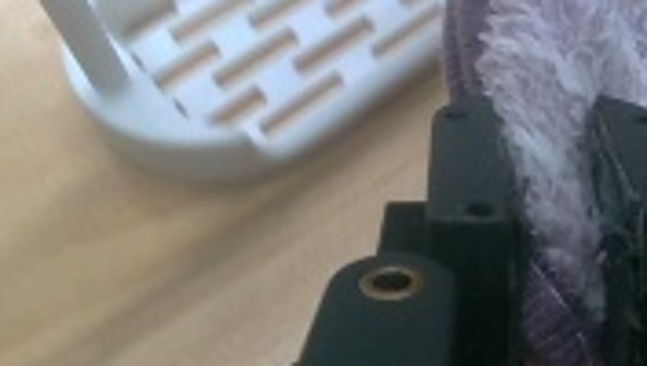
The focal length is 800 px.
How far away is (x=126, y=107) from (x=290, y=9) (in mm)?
50

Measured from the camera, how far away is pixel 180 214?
0.177 metres

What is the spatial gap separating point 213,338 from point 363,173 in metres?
0.046

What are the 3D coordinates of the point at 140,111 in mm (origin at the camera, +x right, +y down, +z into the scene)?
(-36, -14, 171)

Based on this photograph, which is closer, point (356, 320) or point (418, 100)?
point (356, 320)

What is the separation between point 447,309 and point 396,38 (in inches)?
5.05

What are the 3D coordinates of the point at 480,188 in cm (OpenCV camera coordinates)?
(1.7, 0.1, 8.5)

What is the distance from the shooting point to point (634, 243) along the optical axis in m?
0.079

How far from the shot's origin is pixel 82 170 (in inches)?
7.32

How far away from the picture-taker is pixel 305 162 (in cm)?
17.9

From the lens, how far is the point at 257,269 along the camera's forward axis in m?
0.167

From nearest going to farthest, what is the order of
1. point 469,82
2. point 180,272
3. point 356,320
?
point 356,320 → point 469,82 → point 180,272

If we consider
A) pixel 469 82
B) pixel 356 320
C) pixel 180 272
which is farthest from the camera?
pixel 180 272

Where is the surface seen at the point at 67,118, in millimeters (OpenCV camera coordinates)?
(-56, -14, 193)

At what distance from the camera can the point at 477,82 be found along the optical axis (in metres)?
0.103

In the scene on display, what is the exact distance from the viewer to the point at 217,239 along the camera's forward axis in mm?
172

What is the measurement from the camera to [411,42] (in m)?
0.189

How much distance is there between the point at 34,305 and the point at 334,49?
0.273ft

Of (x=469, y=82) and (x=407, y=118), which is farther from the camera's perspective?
(x=407, y=118)

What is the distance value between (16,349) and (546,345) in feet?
0.373

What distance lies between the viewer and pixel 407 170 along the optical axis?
0.175 m

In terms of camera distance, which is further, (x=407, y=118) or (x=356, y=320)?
(x=407, y=118)

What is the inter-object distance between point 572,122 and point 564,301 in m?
0.024
